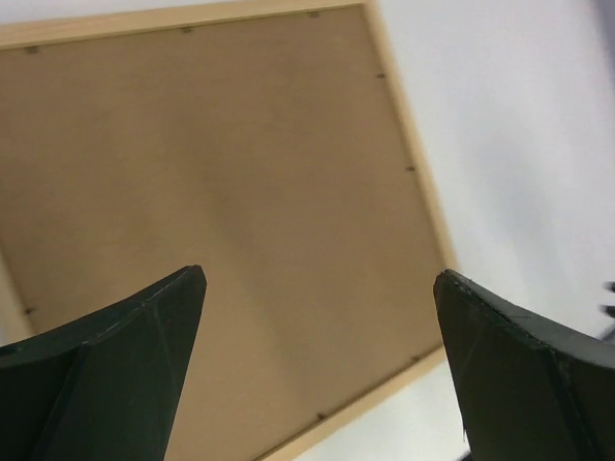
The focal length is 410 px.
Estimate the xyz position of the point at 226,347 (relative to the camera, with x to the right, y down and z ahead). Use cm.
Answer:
(-7.1, 10.3, 35.6)

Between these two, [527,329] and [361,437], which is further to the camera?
[361,437]

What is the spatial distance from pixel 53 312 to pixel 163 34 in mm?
244

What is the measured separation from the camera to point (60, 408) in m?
0.07

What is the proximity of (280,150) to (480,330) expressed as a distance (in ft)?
1.00

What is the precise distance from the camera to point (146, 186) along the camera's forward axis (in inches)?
13.19

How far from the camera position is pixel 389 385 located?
16.46 inches

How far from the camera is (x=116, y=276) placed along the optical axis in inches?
12.72

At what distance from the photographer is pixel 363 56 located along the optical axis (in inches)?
16.95

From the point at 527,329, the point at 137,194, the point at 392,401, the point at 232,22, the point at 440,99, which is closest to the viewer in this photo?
the point at 527,329

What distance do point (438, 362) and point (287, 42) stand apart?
0.38 m

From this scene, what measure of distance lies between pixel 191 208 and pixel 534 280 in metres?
0.45

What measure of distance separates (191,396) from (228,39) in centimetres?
31.8

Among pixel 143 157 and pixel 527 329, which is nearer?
pixel 527 329

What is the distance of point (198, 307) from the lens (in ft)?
0.49

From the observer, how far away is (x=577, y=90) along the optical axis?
0.59 m

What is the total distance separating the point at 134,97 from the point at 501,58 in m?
0.46

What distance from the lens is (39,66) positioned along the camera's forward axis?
1.010ft

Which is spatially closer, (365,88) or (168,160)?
(168,160)

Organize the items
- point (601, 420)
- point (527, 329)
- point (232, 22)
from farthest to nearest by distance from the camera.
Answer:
point (232, 22)
point (527, 329)
point (601, 420)

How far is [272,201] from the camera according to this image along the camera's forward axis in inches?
14.97

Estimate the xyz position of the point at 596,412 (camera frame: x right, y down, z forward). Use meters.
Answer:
(0.045, 0.028, 0.062)

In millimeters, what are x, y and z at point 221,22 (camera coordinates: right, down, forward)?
(-79, -191, 367)
